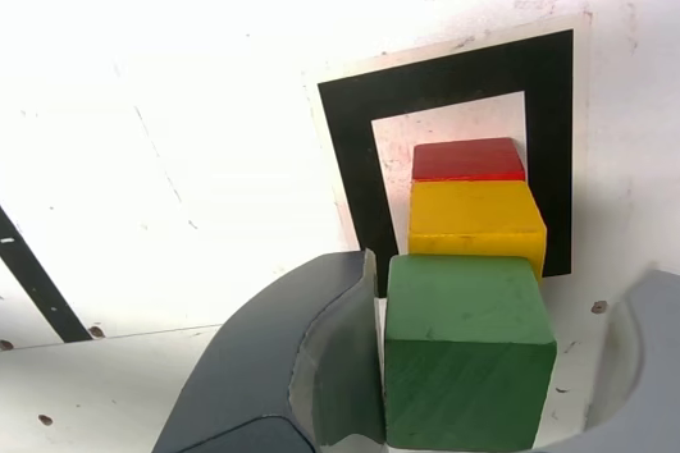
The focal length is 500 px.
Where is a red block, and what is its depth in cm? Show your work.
Location: (469, 160)
Opposite edges: (414, 160), (519, 159)
Apparent size = sqrt((519 - 414)^2 + (160 - 159)^2) = 105 px
Real size ≈ 3.9 cm
Distance = focal length * real size / apparent size = 500 * 3.9 / 105 = 18.6 cm
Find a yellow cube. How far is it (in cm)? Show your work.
Location: (460, 218)
Opposite edges: (410, 220), (545, 231)
Apparent size = sqrt((545 - 410)^2 + (231 - 220)^2) = 135 px
Real size ≈ 4.0 cm
Distance = focal length * real size / apparent size = 500 * 4.0 / 135 = 14.8 cm
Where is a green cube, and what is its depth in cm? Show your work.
Location: (469, 337)
Opposite edges: (384, 351), (555, 356)
Apparent size = sqrt((555 - 384)^2 + (356 - 351)^2) = 171 px
Real size ≈ 3.8 cm
Distance = focal length * real size / apparent size = 500 * 3.8 / 171 = 11.1 cm
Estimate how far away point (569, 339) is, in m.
0.261
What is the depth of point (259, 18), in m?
0.186
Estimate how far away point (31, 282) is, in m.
0.270
